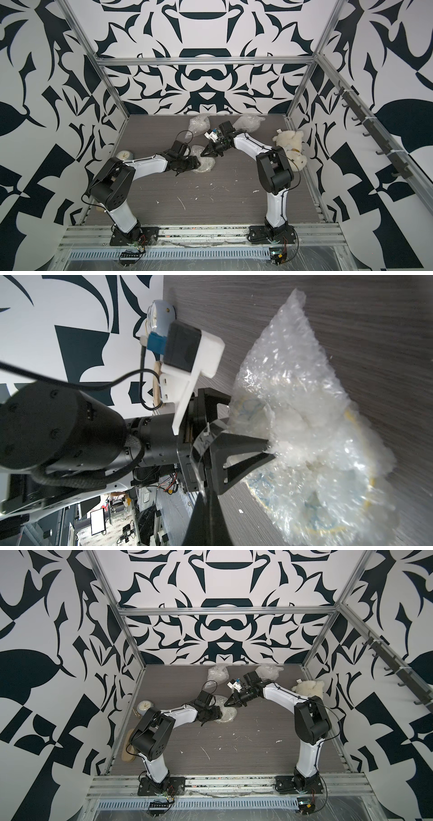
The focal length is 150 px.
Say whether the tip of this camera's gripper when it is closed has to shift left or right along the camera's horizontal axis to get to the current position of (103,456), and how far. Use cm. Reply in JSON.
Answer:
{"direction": "left", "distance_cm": 8.7}

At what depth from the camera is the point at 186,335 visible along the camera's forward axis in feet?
0.37

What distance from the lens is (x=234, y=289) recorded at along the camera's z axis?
23.1 centimetres

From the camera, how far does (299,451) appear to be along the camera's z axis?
131mm

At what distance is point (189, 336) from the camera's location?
4.46 inches

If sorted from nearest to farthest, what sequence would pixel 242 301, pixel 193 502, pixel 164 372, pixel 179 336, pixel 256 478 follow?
pixel 179 336 → pixel 164 372 → pixel 256 478 → pixel 242 301 → pixel 193 502

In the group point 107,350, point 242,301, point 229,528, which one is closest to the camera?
point 242,301

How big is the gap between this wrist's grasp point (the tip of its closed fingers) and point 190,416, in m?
0.09

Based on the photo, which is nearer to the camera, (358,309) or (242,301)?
(358,309)

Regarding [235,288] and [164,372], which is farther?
[235,288]

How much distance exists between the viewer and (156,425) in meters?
0.17

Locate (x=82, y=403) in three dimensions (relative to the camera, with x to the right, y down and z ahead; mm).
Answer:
(-89, -5, 106)

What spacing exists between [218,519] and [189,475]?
0.252ft

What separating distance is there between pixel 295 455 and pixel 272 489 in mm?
50

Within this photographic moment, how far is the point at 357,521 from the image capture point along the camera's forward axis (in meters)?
0.10

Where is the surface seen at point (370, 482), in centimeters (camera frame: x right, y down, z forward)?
(10.4, 4.4, 9.9)

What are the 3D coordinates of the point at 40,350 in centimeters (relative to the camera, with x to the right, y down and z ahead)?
(-50.3, -16.8, 44.8)

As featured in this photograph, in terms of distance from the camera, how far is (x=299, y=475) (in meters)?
0.14

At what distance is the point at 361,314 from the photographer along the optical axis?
0.12 meters

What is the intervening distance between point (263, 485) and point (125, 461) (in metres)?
0.15

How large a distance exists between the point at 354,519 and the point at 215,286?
1.078 feet

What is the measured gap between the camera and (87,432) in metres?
0.10

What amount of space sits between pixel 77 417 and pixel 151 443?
0.07 meters

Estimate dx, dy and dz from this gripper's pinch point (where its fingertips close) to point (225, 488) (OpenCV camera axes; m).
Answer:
(0.014, 0.020, 0.053)

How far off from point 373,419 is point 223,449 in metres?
0.12

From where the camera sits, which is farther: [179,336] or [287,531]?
[287,531]

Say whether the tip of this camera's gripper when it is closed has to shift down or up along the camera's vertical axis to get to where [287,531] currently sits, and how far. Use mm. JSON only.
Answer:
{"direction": "down", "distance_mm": 62}
